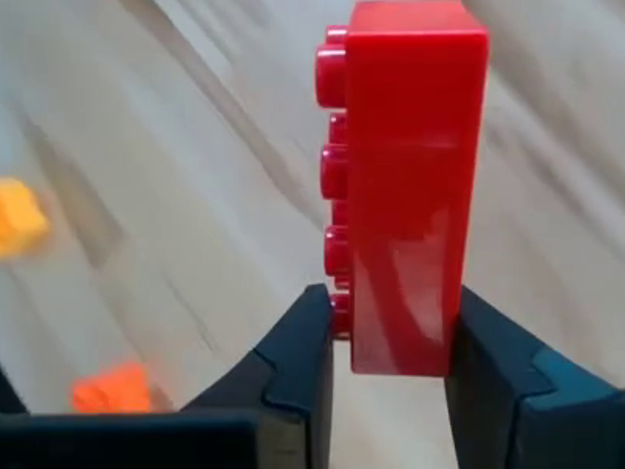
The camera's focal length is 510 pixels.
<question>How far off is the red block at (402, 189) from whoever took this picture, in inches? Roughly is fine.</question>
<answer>~3 inches</answer>
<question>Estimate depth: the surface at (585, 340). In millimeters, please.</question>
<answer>~185 millimeters</answer>
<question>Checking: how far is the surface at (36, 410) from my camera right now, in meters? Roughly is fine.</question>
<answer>~0.30 meters</answer>
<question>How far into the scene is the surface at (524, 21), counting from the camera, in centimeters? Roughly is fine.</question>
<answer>~18 centimeters</answer>
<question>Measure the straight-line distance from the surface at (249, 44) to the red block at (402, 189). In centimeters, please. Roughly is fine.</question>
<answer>~18 centimeters</answer>
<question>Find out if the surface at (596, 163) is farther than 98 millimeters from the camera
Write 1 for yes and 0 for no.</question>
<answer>1</answer>
